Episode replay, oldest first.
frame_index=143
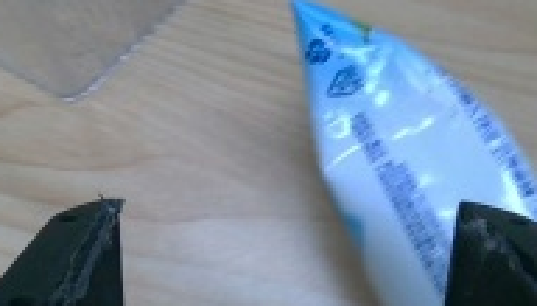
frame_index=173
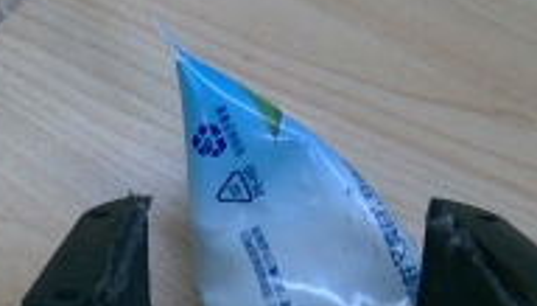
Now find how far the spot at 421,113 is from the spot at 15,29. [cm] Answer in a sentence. From the spot at 15,29 to the spot at 421,113 it is 11.5 cm.
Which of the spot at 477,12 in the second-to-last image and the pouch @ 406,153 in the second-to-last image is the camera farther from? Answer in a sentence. Comparing the pouch @ 406,153 in the second-to-last image and the spot at 477,12 in the second-to-last image, the more distant object is the spot at 477,12 in the second-to-last image.
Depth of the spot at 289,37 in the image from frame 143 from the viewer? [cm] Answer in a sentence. From where the picture was taken, the spot at 289,37 in the image from frame 143 is about 22.4 cm away.
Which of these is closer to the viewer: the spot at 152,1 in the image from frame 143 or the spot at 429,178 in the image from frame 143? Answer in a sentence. Between the spot at 152,1 in the image from frame 143 and the spot at 429,178 in the image from frame 143, the one that comes first in depth is the spot at 429,178 in the image from frame 143.
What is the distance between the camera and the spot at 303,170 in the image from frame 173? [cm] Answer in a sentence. The distance from the camera to the spot at 303,170 in the image from frame 173 is 11.1 cm.
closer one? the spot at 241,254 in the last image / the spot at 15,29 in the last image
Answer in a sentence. Of the spot at 241,254 in the last image and the spot at 15,29 in the last image, nearest the camera position is the spot at 241,254 in the last image.
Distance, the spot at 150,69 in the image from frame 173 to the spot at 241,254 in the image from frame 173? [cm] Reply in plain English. Straight-line distance, the spot at 150,69 in the image from frame 173 to the spot at 241,254 in the image from frame 173: 7.3 cm.
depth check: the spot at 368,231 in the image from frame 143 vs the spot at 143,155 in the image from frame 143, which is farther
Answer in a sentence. From the camera's viewpoint, the farther of the spot at 368,231 in the image from frame 143 and the spot at 143,155 in the image from frame 143 is the spot at 143,155 in the image from frame 143.
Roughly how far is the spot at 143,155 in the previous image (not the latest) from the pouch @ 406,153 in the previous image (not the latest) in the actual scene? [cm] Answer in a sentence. The estimated distance from the pouch @ 406,153 in the previous image (not the latest) to the spot at 143,155 in the previous image (not the latest) is 8.5 cm.
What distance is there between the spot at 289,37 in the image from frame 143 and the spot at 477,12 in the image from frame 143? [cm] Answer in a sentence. The distance separating the spot at 289,37 in the image from frame 143 and the spot at 477,12 in the image from frame 143 is roughly 6.8 cm.
